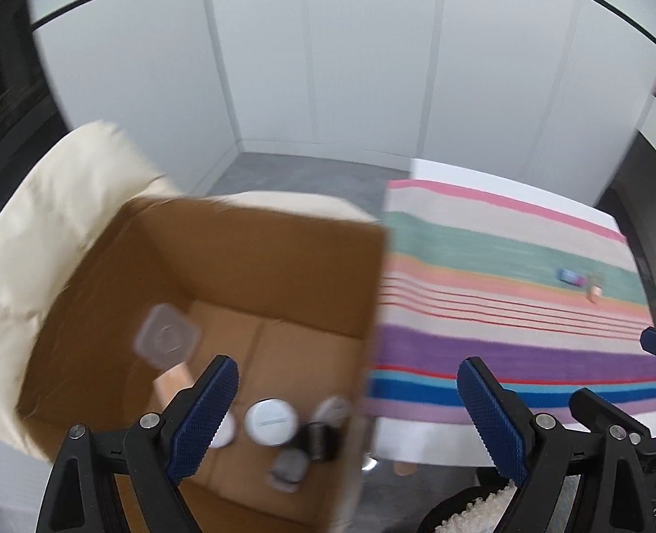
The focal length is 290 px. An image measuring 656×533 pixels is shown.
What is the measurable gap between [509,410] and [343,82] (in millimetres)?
1219

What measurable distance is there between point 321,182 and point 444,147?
55.6 centimetres

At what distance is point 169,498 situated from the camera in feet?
0.14

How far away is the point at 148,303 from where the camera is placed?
0.35 metres

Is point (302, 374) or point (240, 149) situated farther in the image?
point (240, 149)

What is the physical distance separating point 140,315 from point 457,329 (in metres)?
0.43

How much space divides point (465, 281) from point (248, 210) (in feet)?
1.03

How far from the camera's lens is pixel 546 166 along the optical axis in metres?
0.95

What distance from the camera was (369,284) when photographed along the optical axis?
28.6 cm

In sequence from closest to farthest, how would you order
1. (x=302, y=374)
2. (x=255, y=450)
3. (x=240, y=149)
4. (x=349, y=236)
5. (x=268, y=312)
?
(x=349, y=236) → (x=255, y=450) → (x=302, y=374) → (x=268, y=312) → (x=240, y=149)

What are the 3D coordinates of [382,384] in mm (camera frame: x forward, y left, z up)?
(320, -62, -138)

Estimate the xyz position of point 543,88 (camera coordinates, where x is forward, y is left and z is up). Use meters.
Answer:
(0.708, -0.770, 0.671)

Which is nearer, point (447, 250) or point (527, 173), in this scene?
point (447, 250)

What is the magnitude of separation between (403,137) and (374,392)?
1.11 m

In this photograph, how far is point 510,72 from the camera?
727 millimetres

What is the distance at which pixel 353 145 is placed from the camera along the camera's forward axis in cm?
125.2

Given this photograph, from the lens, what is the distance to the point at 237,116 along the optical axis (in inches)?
50.42

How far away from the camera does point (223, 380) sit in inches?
3.92

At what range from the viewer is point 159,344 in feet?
1.12

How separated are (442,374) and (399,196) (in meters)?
0.31

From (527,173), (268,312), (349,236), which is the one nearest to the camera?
(349,236)

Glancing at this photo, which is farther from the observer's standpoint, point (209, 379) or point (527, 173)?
point (527, 173)

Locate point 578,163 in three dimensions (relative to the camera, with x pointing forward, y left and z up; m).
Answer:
(0.858, -1.059, 0.466)
